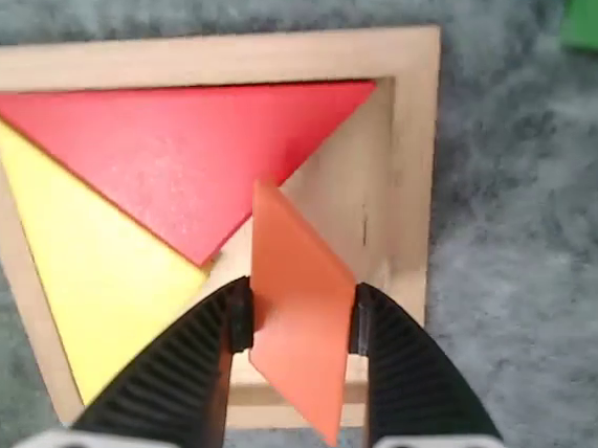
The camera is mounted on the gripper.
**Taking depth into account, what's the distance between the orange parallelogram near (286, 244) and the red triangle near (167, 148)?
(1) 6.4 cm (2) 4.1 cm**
2

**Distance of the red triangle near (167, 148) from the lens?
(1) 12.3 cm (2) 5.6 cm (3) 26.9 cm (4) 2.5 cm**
1

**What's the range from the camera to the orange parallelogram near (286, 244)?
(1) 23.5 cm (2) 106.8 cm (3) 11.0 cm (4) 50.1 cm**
3

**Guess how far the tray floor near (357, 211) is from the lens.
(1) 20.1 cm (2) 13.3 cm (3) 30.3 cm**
2

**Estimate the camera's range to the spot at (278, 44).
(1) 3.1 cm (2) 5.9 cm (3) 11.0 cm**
3

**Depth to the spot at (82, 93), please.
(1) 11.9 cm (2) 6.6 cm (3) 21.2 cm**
1

